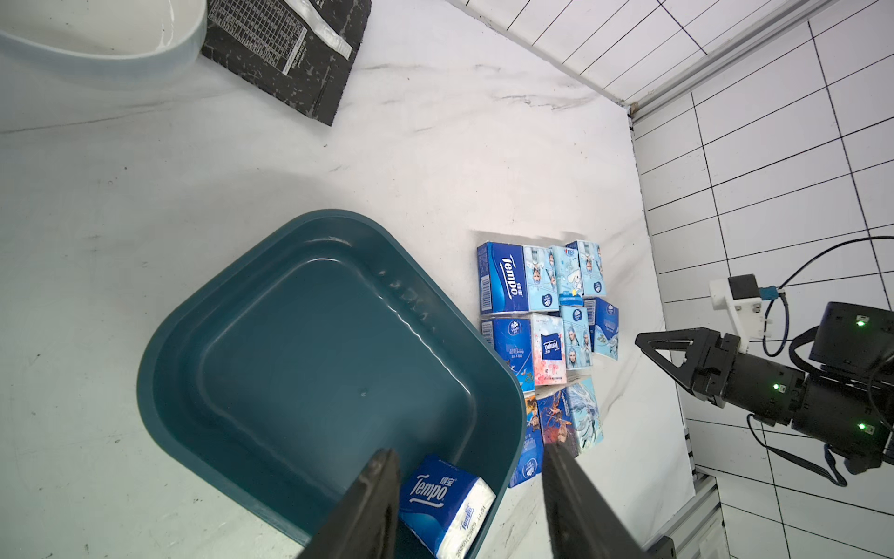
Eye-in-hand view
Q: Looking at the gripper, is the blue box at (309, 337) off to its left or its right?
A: Looks like left.
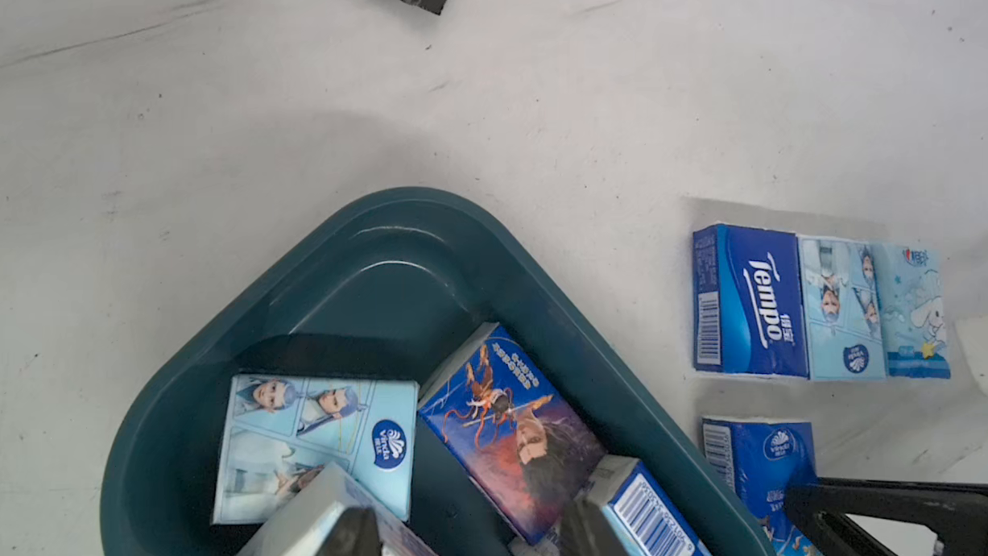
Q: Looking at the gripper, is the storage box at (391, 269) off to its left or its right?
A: Looks like left.
